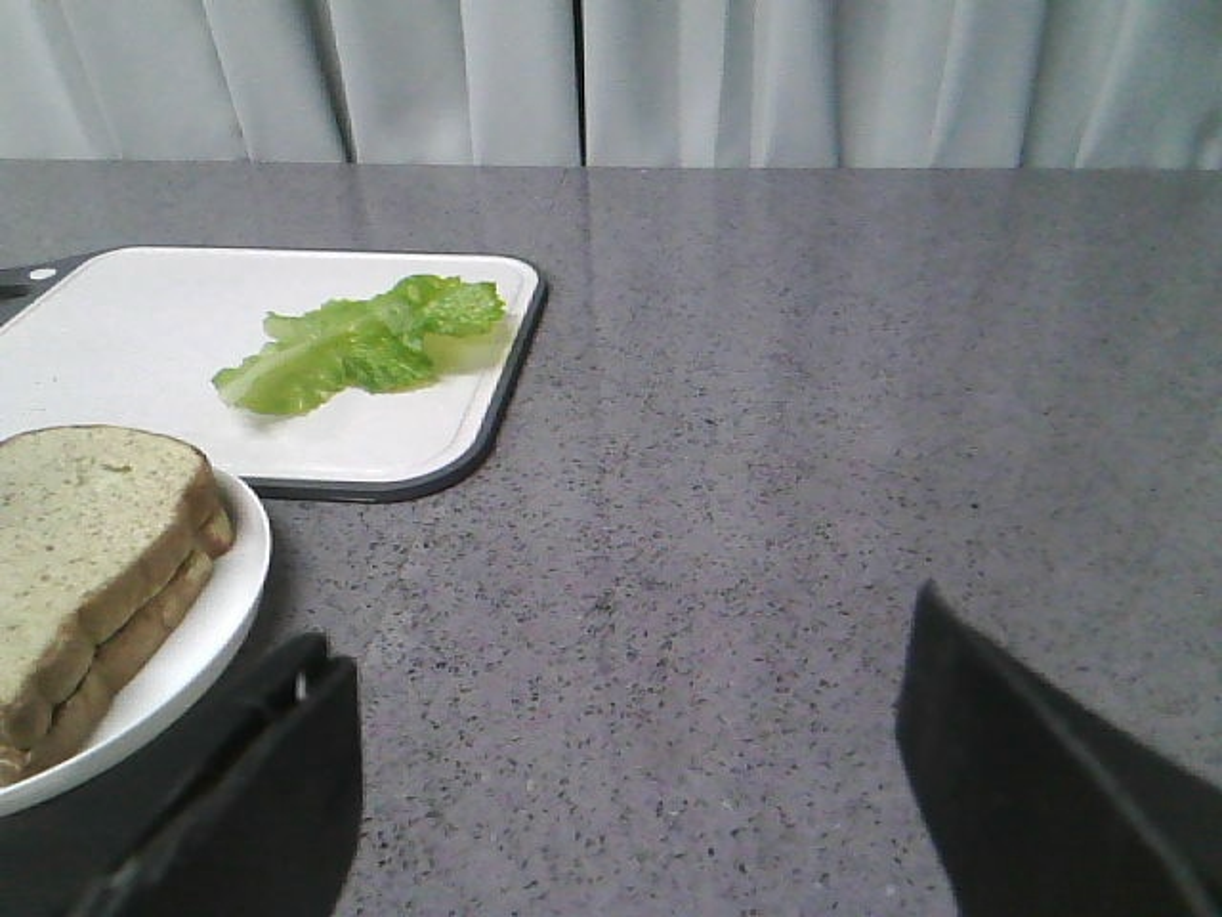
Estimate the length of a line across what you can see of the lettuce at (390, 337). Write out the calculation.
Actual size ≈ 14.9 cm
Opposite edges: (215, 384), (505, 308)
Size in the image = √((505 - 215)² + (384 - 308)²) = 300 px
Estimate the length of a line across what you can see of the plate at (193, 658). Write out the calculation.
Actual size ≈ 12.2 cm
Opposite edges: (74, 786), (263, 507)
Size in the image = √((263 - 74)² + (786 - 507)²) = 337 px
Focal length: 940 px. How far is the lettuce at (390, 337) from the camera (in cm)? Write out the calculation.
Distance = focal length × actual size / size in the image = 940 × 14.9 / 300 = 46.7 cm
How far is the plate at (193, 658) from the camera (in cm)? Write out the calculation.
Distance = focal length × actual size / size in the image = 940 × 12.2 / 337 = 34.0 cm
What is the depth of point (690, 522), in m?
0.40
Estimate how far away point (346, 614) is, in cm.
36.2
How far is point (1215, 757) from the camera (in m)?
0.30
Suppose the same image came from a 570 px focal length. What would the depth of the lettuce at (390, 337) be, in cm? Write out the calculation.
Distance = focal length × actual size / size in the image = 570 × 14.9 / 300 = 28.3 cm
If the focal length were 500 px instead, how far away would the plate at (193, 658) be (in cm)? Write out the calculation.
Distance = focal length × actual size / size in the image = 500 × 12.2 / 337 = 18.1 cm
